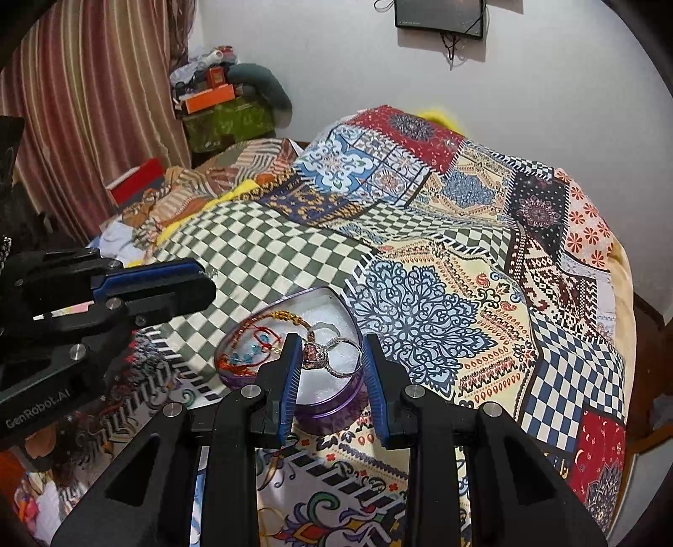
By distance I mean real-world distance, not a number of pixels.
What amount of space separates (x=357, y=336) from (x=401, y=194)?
0.334 m

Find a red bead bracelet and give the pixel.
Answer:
(253, 349)

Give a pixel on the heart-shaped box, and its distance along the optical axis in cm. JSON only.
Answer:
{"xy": [337, 404], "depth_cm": 11.9}

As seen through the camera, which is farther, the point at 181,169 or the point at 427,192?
the point at 181,169

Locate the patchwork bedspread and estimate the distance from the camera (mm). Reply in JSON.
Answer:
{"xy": [463, 261], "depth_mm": 245}

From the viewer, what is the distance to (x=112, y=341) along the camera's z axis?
0.067 meters

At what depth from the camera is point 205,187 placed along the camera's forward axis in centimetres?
80.9

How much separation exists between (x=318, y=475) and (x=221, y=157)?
114.5 cm

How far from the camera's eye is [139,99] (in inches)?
40.18

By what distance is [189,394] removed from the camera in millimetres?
166

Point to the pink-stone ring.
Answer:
(321,352)

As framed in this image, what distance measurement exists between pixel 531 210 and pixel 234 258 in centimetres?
54.8

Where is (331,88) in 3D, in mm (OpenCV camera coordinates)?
(18, -1057, 1166)

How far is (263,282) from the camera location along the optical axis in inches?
9.29

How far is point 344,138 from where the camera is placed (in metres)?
0.450

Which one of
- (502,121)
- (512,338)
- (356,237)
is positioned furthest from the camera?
(502,121)

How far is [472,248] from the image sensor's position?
9.99 inches

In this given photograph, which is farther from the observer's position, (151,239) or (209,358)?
(151,239)

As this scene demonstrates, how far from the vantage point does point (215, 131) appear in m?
1.216

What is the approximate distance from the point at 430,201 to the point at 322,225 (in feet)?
0.767

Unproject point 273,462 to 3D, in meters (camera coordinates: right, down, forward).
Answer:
(-0.030, 0.102, 0.116)
